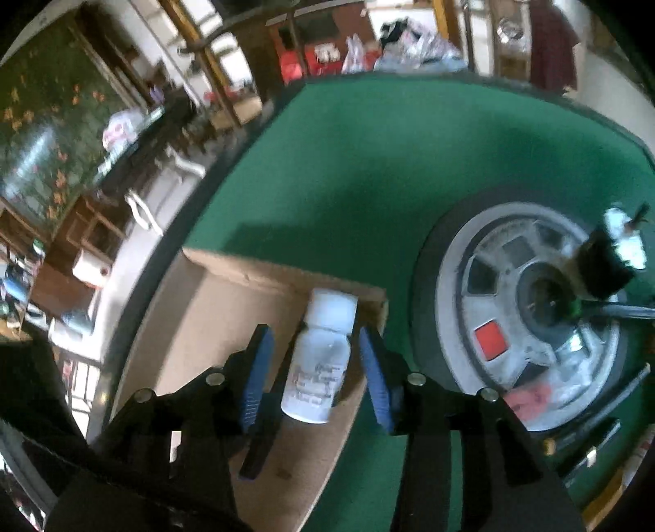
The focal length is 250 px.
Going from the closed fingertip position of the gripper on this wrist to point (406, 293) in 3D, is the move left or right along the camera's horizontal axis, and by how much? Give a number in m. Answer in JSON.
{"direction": "right", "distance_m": 0.065}

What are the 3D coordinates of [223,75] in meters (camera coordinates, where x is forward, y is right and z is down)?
(1.861, -0.924, -1.956)

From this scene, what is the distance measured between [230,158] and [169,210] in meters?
1.793

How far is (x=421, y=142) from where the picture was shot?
9.67 inches

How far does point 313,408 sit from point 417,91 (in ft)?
1.437

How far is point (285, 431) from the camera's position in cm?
15.4

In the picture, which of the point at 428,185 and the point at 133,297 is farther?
the point at 133,297

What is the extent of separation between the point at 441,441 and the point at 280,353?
0.150 meters

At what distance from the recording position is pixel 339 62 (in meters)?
1.427

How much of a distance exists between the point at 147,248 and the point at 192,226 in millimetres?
1803

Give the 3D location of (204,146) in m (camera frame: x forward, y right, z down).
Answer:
(2.150, -1.117, -1.245)

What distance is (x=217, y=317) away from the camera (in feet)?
0.730

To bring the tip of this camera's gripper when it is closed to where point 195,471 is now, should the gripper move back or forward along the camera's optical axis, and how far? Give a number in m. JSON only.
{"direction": "back", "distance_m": 0.088}

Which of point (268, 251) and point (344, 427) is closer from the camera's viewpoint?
point (344, 427)

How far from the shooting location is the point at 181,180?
197.1 cm

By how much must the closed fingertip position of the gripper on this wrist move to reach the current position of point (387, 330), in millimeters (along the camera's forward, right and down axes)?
(39, 50, 6)

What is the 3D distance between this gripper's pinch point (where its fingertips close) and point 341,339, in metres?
0.015

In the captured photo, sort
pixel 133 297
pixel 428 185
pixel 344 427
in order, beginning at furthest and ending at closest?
1. pixel 133 297
2. pixel 428 185
3. pixel 344 427

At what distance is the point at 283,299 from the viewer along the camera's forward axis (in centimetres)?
20.8

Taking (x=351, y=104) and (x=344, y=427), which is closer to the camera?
(x=344, y=427)

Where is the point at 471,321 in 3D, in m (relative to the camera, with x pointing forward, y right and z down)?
(0.148, 0.108, 0.035)

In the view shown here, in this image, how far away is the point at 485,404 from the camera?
6.1cm

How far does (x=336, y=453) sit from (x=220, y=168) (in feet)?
1.314

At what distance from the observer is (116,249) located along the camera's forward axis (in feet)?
6.196

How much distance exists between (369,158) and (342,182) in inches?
1.78

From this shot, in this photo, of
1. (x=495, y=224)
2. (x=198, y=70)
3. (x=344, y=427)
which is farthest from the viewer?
(x=198, y=70)

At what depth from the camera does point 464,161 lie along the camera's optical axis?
0.700ft
